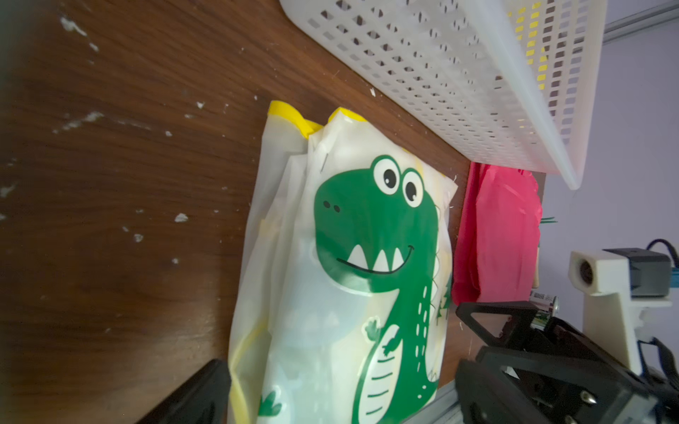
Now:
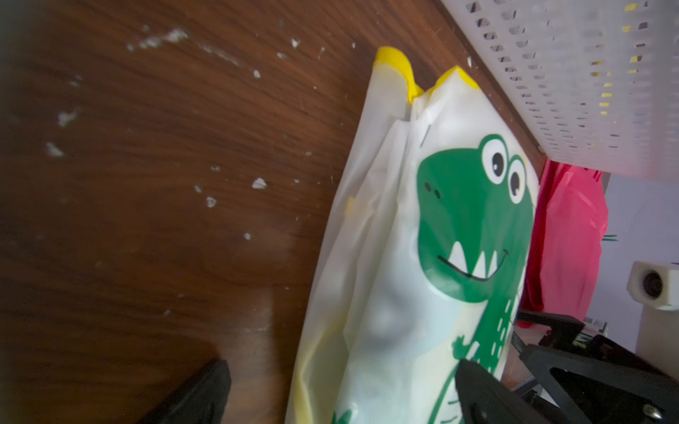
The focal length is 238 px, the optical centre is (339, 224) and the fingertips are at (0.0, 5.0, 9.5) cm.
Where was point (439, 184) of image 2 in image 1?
[339, 200]
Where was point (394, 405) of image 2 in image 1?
[316, 384]
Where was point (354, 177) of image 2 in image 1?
[262, 203]
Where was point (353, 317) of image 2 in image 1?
[272, 316]
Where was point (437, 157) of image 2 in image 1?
[335, 178]
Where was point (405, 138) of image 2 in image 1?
[303, 168]
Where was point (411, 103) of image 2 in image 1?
[307, 139]
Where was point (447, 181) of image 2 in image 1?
[345, 197]
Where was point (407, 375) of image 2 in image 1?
[326, 358]
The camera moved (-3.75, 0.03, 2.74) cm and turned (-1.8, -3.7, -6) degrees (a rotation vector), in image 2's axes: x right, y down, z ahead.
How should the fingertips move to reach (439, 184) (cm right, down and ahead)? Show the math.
Same point in image 1: (339, 200)
Lens distortion: small
Without the rotation = (339, 200) rotated by (1.8, 3.7, 6) degrees = (357, 193)
Shift in x = 357 − 439 = -82 px
Pixels from centre = 357 − 339 = 18 px
Depth = (focal length × move right − pixels from centre × move ahead) / shift = (238 × (-3.75) − 18 × 2.74) / (-82) = (-892.5 − 49.32) / (-82) = -941.82 / (-82) = 11.5 cm
Right of the camera = (x − centre x) × depth / focal length = (439 − 339) × 11.5 / 238 = 4.8 cm
Down from the camera = (y − centre y) × depth / focal length = (184 − 224) × 11.5 / 238 = -1.9 cm
From the fingertips = (right, down, depth) − fingertips = (4.8, -1.9, 11.5) − (0.0, 5.0, 9.5) = (4.8, -6.9, 2.0) cm
Between the fingers? no
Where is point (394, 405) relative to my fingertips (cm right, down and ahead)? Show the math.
Same point in image 1: (316, 384)
Lens distortion: small
Without the rotation = (316, 384) rotated by (1.8, 3.7, 6) degrees = (316, 370)
Shift in x = 316 − 394 = -78 px
Pixels from centre = 316 − 339 = -23 px
Depth = (focal length × move right − pixels from centre × move ahead) / shift = (238 × (-3.75) − (-23) × 2.74) / (-78) = (-892.5 − (-63.02)) / (-78) = -829.48 / (-78) = 10.6 cm
Right of the camera ≈ 2.5 cm
Down from the camera ≈ 7.5 cm
From the fingertips = (right, down, depth) − fingertips = (2.5, 7.5, 10.6) − (0.0, 5.0, 9.5) = (2.5, 2.5, 1.1) cm
Between the fingers? no
